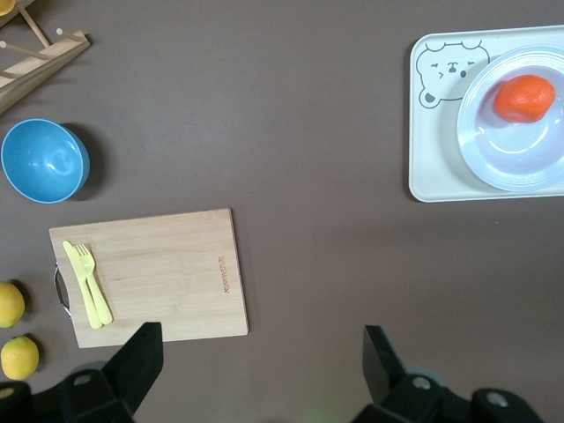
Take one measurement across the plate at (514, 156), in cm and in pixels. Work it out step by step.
Physical span: about 22.2 cm
Edge pixels: (510, 51), (510, 190)
Span in pixels = 190 - 51 = 139 px
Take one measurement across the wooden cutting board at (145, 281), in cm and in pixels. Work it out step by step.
Physical span: about 32.5 cm
Edge pixels: (67, 290), (239, 271)
Span in pixels = sqrt((239 - 67)^2 + (290 - 271)^2) = 173 px
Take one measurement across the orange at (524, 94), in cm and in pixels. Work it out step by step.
Physical span: about 7.0 cm
Edge pixels: (524, 75), (524, 122)
Span in pixels = 122 - 75 = 47 px
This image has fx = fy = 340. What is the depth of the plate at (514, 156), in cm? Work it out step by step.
Depth = focal length * physical span / span in pixels = 340 * 22.2 / 139 = 54.3 cm
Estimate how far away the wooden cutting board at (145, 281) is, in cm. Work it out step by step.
Depth = focal length * physical span / span in pixels = 340 * 32.5 / 173 = 63.9 cm
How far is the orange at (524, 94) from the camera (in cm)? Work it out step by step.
Depth = focal length * physical span / span in pixels = 340 * 7.0 / 47 = 50.6 cm
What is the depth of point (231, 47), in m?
0.551
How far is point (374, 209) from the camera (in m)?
0.594
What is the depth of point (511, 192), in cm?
57.7
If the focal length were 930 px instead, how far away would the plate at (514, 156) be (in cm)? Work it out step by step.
Depth = focal length * physical span / span in pixels = 930 * 22.2 / 139 = 148.5 cm
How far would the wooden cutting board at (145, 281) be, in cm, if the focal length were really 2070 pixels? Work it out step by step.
Depth = focal length * physical span / span in pixels = 2070 * 32.5 / 173 = 388.9 cm
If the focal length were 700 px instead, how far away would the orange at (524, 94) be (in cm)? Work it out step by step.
Depth = focal length * physical span / span in pixels = 700 * 7.0 / 47 = 104.3 cm
